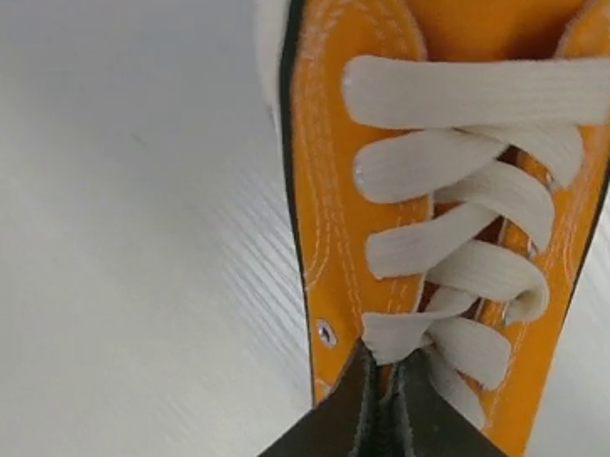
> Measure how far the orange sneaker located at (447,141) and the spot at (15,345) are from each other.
23.2 centimeters
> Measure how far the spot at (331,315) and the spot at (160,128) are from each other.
13.2 centimeters
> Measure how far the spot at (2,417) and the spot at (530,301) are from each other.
25.5 centimeters
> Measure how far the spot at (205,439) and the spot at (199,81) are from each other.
15.2 centimeters
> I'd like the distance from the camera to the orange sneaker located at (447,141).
11.9 centimeters
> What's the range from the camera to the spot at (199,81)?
24.0 centimeters
